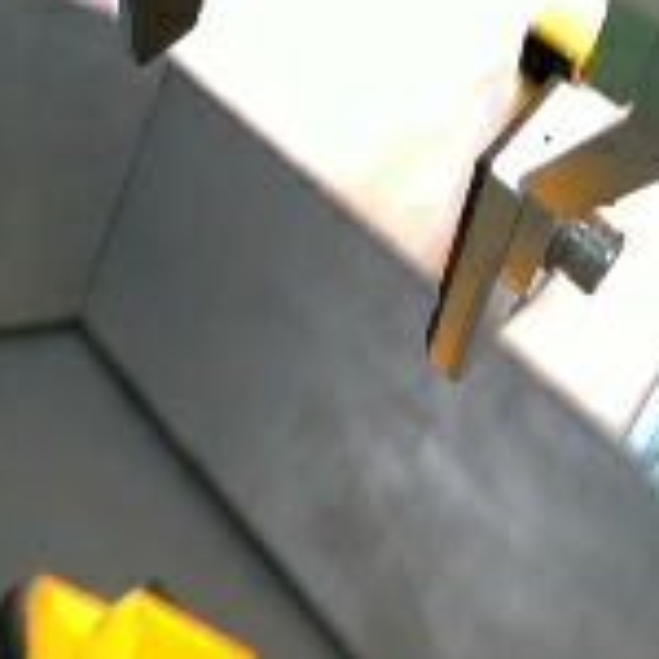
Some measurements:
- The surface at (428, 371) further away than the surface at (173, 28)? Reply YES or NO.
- YES
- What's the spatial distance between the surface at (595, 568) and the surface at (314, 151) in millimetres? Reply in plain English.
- Going straight from the surface at (595, 568) to the surface at (314, 151) covers 374 millimetres.
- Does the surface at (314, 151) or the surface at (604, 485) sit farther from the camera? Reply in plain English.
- Comparing the surface at (604, 485) and the surface at (314, 151), the more distant object is the surface at (314, 151).
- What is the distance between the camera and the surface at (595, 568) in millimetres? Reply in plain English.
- The distance between the lens and the surface at (595, 568) is 453 millimetres.
